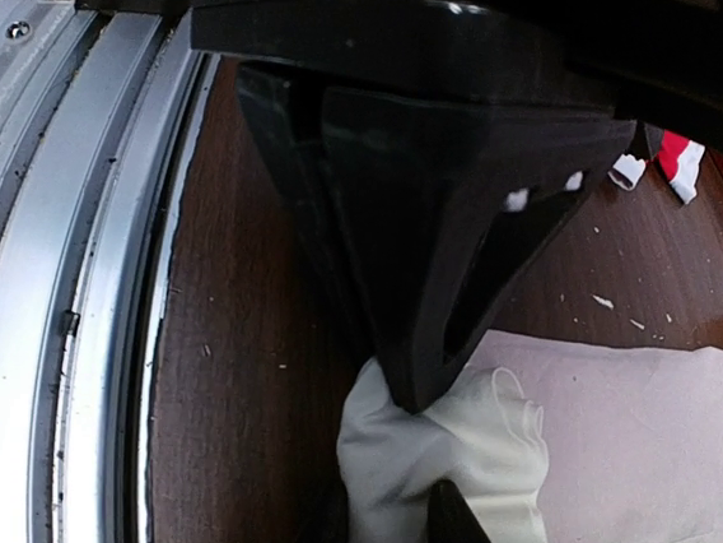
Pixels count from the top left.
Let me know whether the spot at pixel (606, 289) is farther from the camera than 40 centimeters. nope
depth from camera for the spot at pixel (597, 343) 14.4 centimeters
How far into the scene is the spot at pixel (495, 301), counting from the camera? 8.8 centimeters
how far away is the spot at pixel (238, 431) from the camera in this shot 9.7 centimeters
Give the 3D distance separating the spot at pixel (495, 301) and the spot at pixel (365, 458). 4.8 centimeters
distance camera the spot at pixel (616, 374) 14.1 centimeters
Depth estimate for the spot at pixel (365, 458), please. 9.7 centimeters
